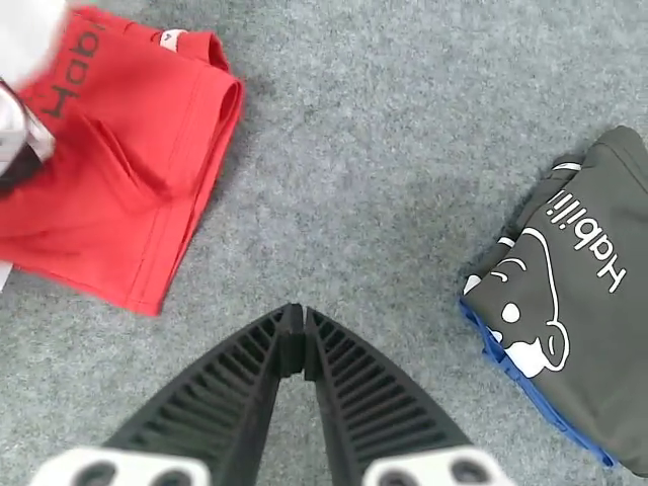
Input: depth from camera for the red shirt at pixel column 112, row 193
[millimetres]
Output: It's 244 mm away.
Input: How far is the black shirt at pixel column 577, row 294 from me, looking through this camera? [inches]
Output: 10.9 in.
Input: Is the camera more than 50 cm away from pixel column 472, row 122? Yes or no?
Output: No.
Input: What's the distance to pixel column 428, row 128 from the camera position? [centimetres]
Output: About 30.7 cm.
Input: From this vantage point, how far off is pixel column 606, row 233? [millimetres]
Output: The depth is 284 mm.
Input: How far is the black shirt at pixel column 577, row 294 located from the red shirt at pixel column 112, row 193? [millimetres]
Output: 272 mm or so.
